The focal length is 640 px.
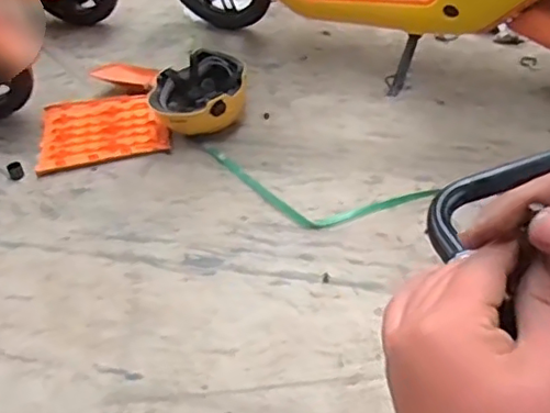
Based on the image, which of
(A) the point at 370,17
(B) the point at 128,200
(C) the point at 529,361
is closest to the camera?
(C) the point at 529,361

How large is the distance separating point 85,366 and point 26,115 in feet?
2.933

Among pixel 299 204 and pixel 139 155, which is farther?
pixel 139 155

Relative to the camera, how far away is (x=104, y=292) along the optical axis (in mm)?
1234

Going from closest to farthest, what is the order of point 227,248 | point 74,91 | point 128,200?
point 227,248, point 128,200, point 74,91

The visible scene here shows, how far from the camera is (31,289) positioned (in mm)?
1253

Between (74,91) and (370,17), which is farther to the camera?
(74,91)

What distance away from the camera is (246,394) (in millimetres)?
1056

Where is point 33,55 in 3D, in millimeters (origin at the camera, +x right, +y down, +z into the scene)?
(-745, -465, 1951)

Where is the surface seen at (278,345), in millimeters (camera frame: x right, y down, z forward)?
(6, 249, 1149)

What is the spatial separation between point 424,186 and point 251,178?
1.240 ft

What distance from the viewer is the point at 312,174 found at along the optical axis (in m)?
1.446

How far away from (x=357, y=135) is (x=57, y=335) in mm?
817

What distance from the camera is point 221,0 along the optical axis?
2.018 m

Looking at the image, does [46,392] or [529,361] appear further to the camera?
[46,392]

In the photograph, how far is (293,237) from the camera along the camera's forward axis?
1.326m

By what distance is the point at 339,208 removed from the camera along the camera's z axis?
137.7cm

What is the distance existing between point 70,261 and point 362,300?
1.962ft

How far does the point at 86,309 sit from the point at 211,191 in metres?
0.383

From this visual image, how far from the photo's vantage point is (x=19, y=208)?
1451 mm

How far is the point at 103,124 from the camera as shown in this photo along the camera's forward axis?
1.645 meters

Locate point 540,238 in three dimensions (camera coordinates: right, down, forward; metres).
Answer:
(0.121, 0.015, 0.294)

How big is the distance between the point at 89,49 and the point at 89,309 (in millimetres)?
1102
